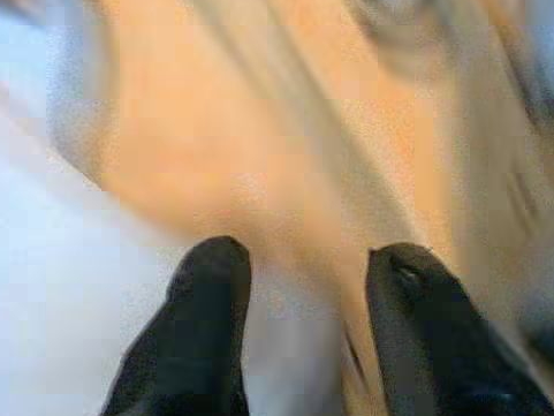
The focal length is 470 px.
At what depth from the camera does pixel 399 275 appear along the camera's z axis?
0.279ft

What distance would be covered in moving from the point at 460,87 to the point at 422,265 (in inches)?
6.79

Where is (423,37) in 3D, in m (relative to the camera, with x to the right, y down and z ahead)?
(0.068, -0.080, 0.225)

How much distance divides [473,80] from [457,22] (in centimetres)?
2.8

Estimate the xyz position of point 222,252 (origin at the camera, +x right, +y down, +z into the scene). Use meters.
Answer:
(-0.010, 0.009, 0.089)

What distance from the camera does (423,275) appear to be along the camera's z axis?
82 mm

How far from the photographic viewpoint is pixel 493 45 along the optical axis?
232 millimetres

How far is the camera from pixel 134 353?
67mm

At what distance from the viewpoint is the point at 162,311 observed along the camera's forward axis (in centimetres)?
7.2

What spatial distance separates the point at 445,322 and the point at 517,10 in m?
0.217

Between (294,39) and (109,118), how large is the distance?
3.20 inches

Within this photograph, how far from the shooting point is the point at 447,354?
65 millimetres

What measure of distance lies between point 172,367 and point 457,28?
0.219 meters

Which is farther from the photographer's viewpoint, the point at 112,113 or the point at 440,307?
the point at 112,113

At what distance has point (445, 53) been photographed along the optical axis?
0.228 metres

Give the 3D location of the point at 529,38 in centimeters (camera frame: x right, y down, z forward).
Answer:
(12.4, -8.3, 23.6)

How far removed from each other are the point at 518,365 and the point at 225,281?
46 millimetres

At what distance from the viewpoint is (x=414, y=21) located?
0.223 meters

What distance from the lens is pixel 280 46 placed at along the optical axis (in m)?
0.196
